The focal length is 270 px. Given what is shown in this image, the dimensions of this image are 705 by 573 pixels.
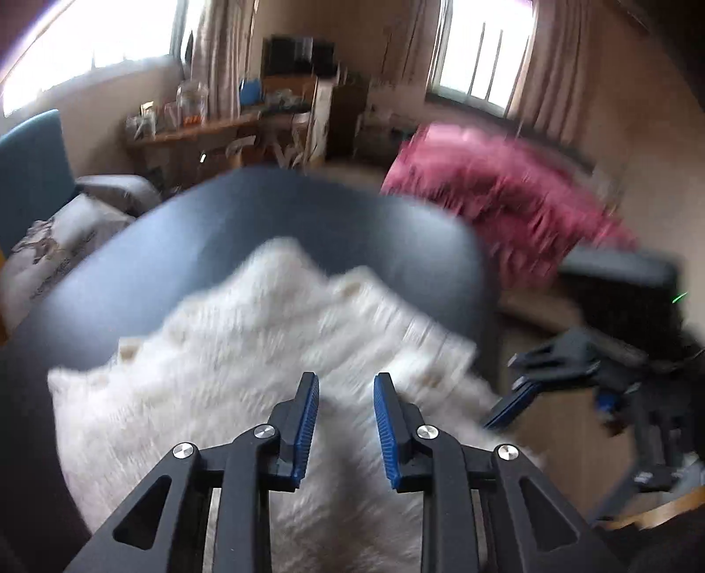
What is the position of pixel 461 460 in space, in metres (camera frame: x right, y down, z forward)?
(0.034, 0.046, 0.066)

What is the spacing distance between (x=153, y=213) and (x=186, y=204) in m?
0.07

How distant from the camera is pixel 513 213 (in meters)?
0.68

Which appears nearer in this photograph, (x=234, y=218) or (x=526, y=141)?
(x=234, y=218)

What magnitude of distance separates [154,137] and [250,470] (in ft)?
4.62

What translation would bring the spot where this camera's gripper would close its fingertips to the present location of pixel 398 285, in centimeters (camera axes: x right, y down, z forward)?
(6.1, -5.9, 18.2)

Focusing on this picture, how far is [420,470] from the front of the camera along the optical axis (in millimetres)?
70

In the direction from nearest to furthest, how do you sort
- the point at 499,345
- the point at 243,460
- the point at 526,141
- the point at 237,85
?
the point at 243,460 < the point at 499,345 < the point at 237,85 < the point at 526,141

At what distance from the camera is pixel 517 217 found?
67.8 cm

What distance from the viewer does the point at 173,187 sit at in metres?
1.10

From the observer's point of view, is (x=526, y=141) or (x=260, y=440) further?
(x=526, y=141)

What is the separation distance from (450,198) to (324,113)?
1.38 metres

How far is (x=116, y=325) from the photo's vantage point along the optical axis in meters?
0.20

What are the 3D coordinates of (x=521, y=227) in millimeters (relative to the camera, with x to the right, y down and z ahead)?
(539, -242, 678)

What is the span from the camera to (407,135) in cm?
212.4

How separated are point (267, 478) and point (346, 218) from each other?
0.41m

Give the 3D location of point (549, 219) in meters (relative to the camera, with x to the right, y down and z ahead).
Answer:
(0.625, -0.268, 0.626)

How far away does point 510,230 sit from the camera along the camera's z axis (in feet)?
2.28

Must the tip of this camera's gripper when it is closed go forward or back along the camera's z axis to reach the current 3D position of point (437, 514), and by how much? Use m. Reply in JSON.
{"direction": "back", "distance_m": 0.081}

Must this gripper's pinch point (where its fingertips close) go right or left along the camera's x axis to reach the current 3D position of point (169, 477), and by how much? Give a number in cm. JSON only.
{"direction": "left", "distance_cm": 4.9}

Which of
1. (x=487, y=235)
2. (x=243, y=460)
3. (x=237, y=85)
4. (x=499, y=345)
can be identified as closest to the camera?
(x=243, y=460)

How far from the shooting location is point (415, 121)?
2.05m

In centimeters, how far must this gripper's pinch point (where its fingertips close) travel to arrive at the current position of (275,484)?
6.9

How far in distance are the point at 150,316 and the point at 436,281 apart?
13.16 inches

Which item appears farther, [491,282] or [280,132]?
[280,132]

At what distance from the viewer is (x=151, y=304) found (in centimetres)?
23.2

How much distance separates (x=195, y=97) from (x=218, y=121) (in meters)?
0.21
